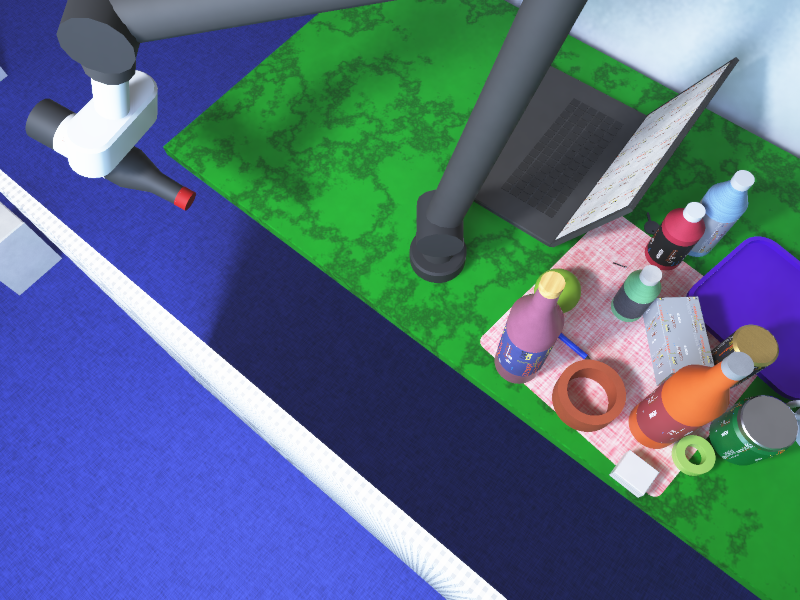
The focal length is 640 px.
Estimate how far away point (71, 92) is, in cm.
246.6
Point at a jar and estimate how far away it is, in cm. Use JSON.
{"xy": [754, 430], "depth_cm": 90.4}
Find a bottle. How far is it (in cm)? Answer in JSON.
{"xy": [687, 401], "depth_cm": 82.7}
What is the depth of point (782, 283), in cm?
111.0
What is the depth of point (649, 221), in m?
1.17
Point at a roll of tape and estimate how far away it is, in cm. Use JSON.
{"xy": [601, 378], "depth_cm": 102.6}
